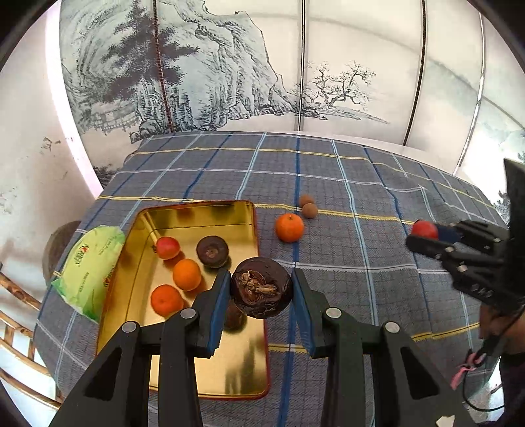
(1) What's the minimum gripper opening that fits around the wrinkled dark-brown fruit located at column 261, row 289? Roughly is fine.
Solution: around 35 mm
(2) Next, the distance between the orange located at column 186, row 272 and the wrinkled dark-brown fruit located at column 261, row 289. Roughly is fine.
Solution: around 145 mm
